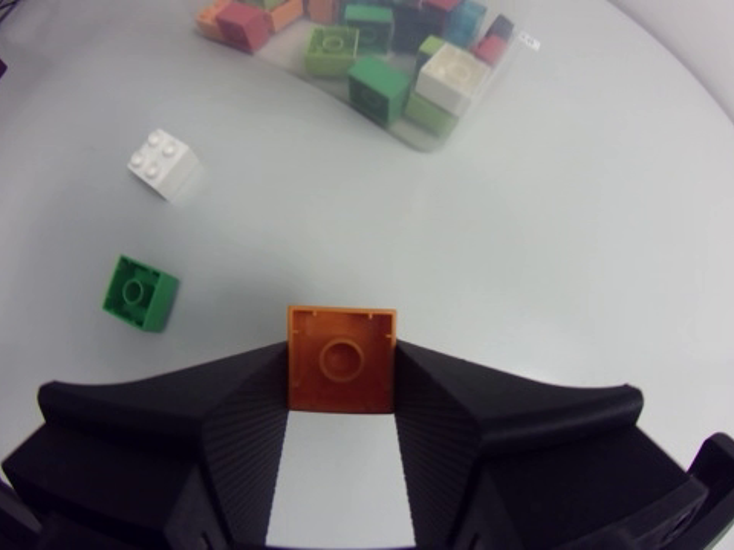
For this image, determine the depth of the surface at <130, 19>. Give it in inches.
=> 8.7 inches
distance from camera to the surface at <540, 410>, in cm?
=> 4.2 centimeters
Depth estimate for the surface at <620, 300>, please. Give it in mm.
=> 184 millimeters
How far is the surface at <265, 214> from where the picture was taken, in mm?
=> 182 millimeters
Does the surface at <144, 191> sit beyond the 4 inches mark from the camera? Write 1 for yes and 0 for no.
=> 1
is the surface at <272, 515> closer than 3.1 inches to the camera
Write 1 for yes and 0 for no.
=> 0
